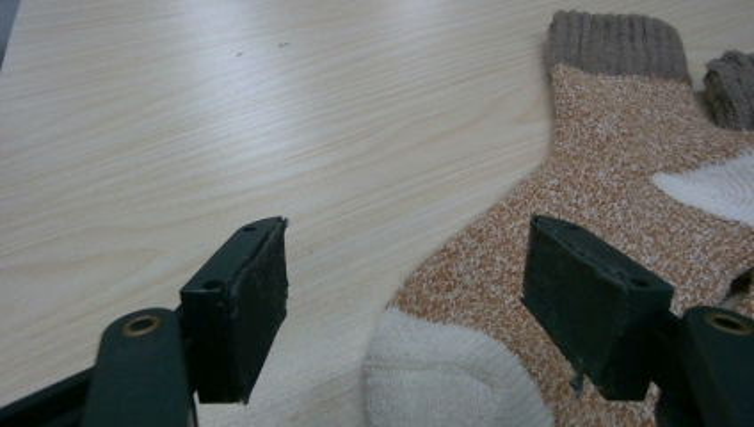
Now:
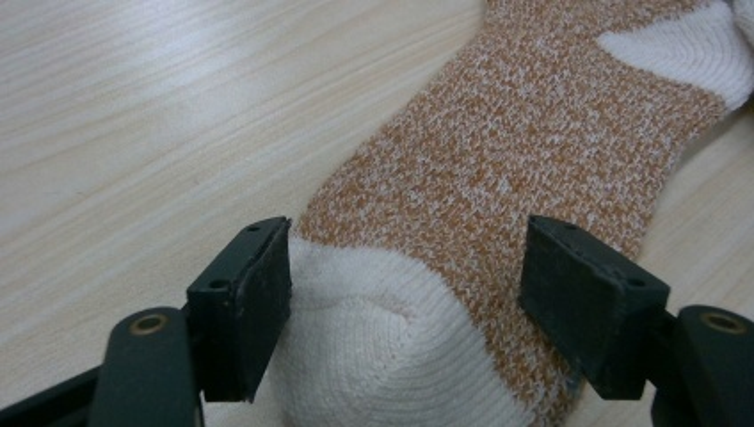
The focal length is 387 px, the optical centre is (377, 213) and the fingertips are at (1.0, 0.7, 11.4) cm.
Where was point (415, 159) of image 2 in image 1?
[494, 258]
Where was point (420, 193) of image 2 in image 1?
[498, 286]
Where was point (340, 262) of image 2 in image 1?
[433, 333]
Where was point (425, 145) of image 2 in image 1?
[503, 247]
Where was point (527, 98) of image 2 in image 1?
[590, 220]
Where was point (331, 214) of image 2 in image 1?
[425, 293]
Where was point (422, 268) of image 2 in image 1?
[503, 349]
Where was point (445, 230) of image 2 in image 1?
[518, 320]
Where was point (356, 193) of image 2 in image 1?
[445, 279]
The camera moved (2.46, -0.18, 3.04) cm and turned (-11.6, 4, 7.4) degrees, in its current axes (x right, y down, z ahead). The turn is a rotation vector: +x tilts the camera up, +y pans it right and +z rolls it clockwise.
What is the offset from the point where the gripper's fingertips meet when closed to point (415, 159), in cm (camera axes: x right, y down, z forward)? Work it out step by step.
Match in image 1: (494, 258)
Lens distortion: small
Corrected for the turn = (494, 258) rotated by (11.6, -4, -7.4) degrees = (465, 166)
Shift in x = 465 - 415 = 50 px
Pixels from centre = 465 - 377 = 88 px
Depth = (focal length * move right - pixels from centre * move ahead) / shift = (387 * 2.46 - 88 * 3.04) / 50 = (952.02 - 267.52) / 50 = 684.5 / 50 = 13.7 cm
Right of the camera = (x - centre x) * depth / focal length = (415 - 377) * 13.7 / 387 = 1.3 cm
Down from the camera = (y - centre y) * depth / focal length = (159 - 213) * 13.7 / 387 = -1.9 cm
From the fingertips = (right, down, depth) - fingertips = (1.3, -1.9, 13.7) - (1.0, 0.7, 11.4) = (0.3, -2.6, 2.3) cm
Between the fingers? no
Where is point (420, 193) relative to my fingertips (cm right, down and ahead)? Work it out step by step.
Match in image 1: (498, 286)
Lens distortion: small
Corrected for the turn = (498, 286) rotated by (11.6, -4, -7.4) degrees = (471, 192)
Shift in x = 471 - 420 = 51 px
Pixels from centre = 471 - 377 = 94 px
Depth = (focal length * move right - pixels from centre * move ahead) / shift = (387 * 2.46 - 94 * 3.04) / 51 = (952.02 - 285.76) / 51 = 666.26 / 51 = 13.1 cm
Right of the camera = (x - centre x) * depth / focal length = (420 - 377) * 13.1 / 387 = 1.5 cm
Down from the camera = (y - centre y) * depth / focal length = (193 - 213) * 13.1 / 387 = -0.7 cm
From the fingertips = (right, down, depth) - fingertips = (1.5, -0.7, 13.1) - (1.0, 0.7, 11.4) = (0.5, -1.4, 1.7) cm
Between the fingers? no
